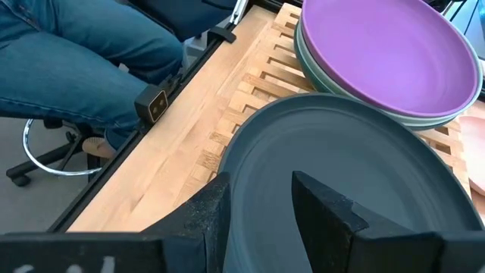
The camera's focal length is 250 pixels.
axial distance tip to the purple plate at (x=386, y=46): 20.4 centimeters
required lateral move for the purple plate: Right
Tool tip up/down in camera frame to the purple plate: Up
